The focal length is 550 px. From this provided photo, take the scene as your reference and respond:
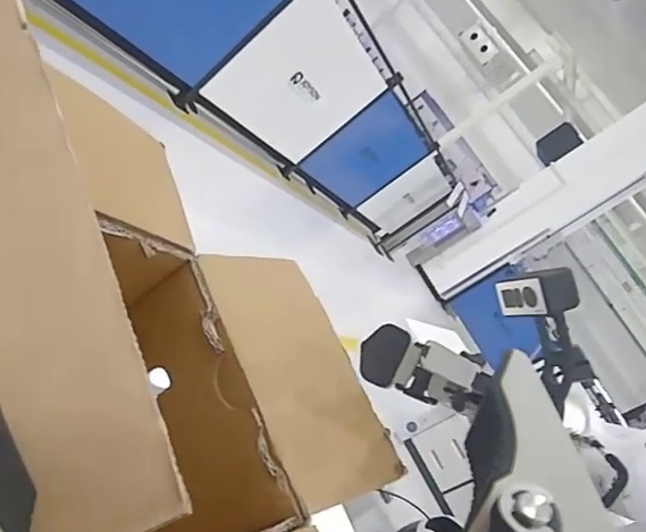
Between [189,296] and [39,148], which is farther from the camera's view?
[189,296]

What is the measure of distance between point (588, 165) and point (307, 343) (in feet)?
23.036

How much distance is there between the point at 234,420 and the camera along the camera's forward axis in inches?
15.85

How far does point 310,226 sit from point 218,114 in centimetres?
108.4

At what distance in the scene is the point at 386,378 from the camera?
512mm

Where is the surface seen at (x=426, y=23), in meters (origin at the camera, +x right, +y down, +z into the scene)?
(1.386, -3.329, 8.131)

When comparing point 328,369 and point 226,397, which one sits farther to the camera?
point 328,369

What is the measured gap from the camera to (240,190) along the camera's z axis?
10.581 ft

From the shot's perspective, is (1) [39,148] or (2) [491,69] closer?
(1) [39,148]

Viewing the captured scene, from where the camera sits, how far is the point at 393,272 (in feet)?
18.644

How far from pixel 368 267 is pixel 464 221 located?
2.288 meters

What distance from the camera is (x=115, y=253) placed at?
1.292 ft

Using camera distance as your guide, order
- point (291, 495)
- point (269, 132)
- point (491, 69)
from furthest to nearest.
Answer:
point (491, 69)
point (269, 132)
point (291, 495)

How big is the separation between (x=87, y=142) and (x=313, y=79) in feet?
11.033

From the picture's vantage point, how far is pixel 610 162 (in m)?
6.698

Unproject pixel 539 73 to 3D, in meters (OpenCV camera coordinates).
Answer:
(2.799, -2.502, 7.850)

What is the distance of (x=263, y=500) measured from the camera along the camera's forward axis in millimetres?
384

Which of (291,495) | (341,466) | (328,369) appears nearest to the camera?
(291,495)

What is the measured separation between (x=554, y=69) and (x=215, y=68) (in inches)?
246.92

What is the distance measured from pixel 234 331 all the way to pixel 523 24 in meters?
8.926

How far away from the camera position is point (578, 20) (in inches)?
323.38

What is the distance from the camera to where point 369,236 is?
581.3 centimetres

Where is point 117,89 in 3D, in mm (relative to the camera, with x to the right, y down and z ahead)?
(-966, -845, 2540)
